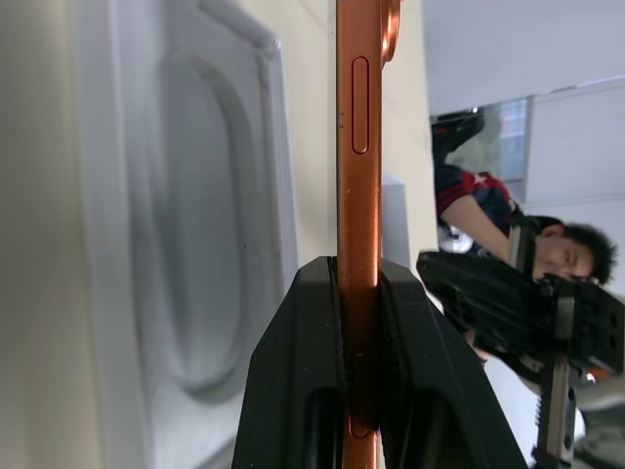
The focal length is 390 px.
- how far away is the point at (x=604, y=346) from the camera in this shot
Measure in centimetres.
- Relative to the camera, the point at (x=604, y=346) sits at a depth of 16.6 centimetres.
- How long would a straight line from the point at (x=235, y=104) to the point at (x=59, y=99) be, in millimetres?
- The segment joining the point at (x=235, y=104) and the point at (x=59, y=99) has a length of 97 millimetres.
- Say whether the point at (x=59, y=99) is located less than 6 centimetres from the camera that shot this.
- No.
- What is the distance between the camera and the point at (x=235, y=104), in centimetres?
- The depth of the point at (x=235, y=104) is 21.0 centimetres.
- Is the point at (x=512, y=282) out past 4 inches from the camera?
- Yes.
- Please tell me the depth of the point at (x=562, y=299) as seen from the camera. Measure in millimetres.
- In this image, the depth of the point at (x=562, y=299) is roughly 178 millimetres.
